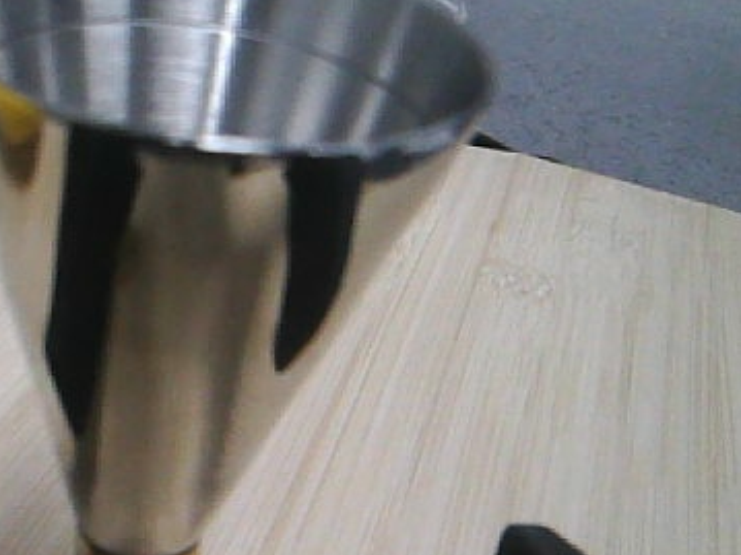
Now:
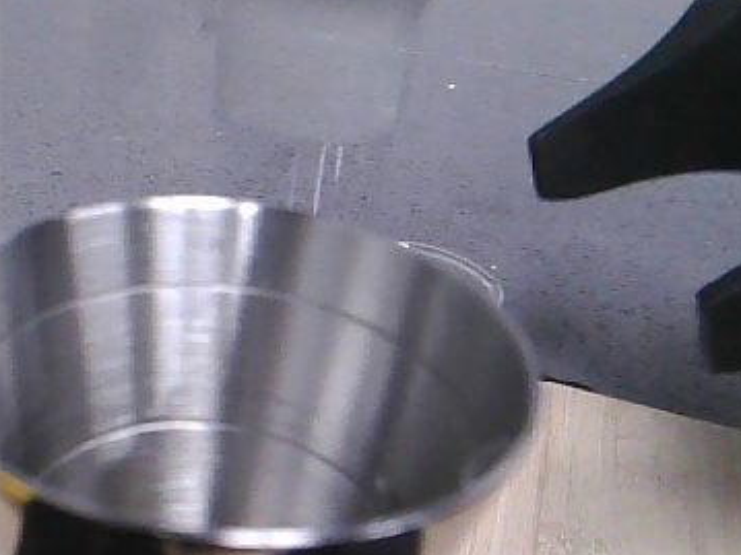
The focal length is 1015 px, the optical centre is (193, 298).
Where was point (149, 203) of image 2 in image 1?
moved
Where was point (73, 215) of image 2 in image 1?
moved
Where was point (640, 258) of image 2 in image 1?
[636, 77]
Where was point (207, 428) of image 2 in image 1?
moved
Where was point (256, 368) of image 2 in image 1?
moved
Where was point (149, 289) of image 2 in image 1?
moved
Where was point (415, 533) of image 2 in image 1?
on the gripper
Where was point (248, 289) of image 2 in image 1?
moved
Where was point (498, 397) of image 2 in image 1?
on the gripper
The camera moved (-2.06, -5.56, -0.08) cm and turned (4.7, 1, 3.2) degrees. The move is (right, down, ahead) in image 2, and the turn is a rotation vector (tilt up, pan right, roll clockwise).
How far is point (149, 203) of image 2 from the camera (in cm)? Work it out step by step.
Match in image 1: it moved, so can't triangulate
Depth ~ 9.4 cm
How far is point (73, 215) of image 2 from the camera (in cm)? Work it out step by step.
Match in image 1: it moved, so can't triangulate
Depth ~ 9.1 cm
